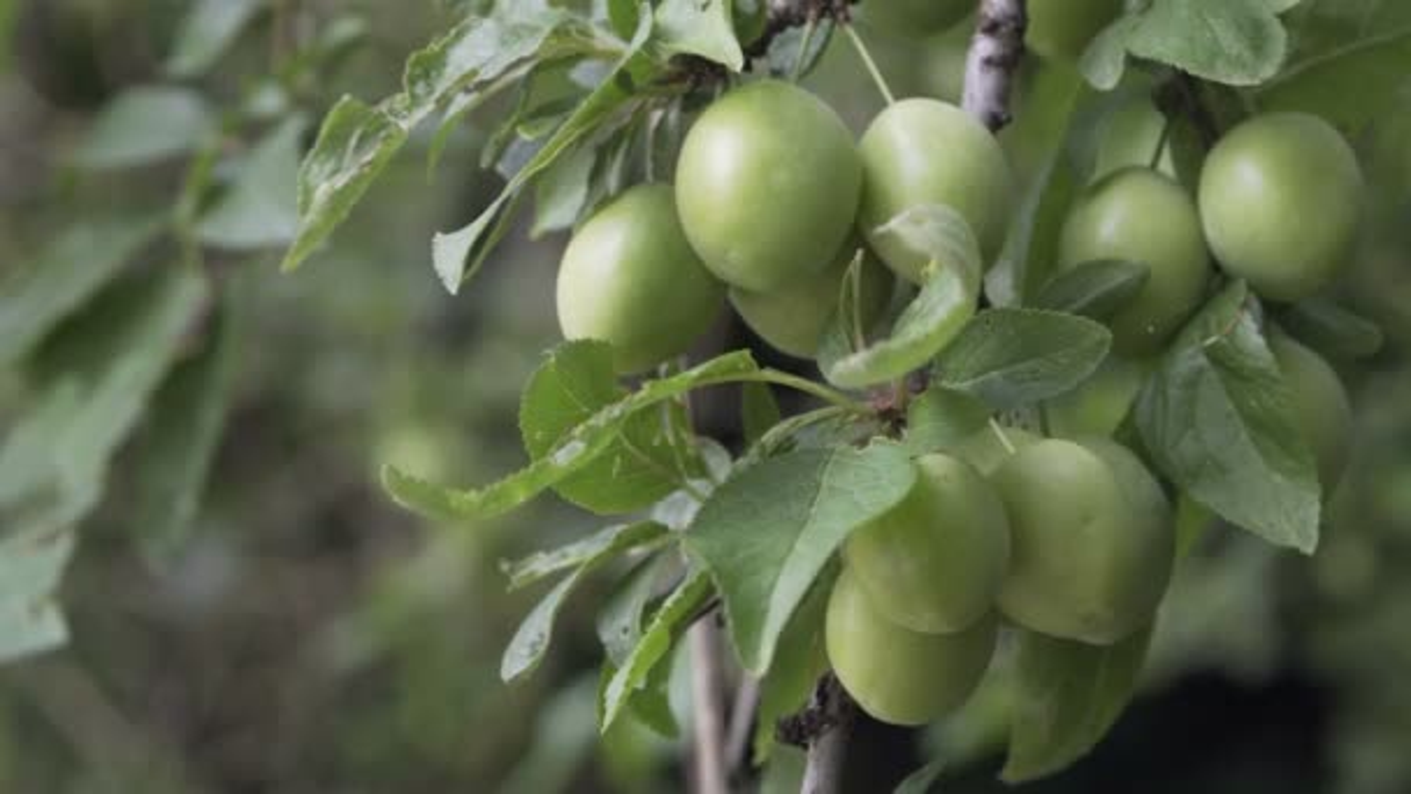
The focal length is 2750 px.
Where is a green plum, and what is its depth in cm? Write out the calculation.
Position in the image: (1084, 539)
Endpoints: (1068, 442), (1101, 644)
Size in the image = sqrt((1101 - 1068)^2 + (644 - 442)^2) = 205 px
Actual size ≈ 3.6 cm
Depth = focal length * actual size / size in the image = 2750 * 3.6 / 205 = 48.3 cm
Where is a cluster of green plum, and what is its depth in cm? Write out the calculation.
Position in the image: (1096, 486)
Endpoints: (873, 713), (1337, 138)
Size in the image = sqrt((1337 - 873)^2 + (713 - 138)^2) = 739 px
Actual size ≈ 13.2 cm
Depth = focal length * actual size / size in the image = 2750 * 13.2 / 739 = 49.1 cm
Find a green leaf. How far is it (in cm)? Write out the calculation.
Position in the image: (560, 453)
Endpoints: (411, 509), (750, 361)
Size in the image = sqrt((750 - 411)^2 + (509 - 361)^2) = 370 px
Actual size ≈ 6.3 cm
Depth = focal length * actual size / size in the image = 2750 * 6.3 / 370 = 46.8 cm
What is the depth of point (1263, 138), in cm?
52.8
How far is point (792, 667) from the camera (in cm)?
52.7
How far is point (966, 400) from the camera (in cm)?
48.3
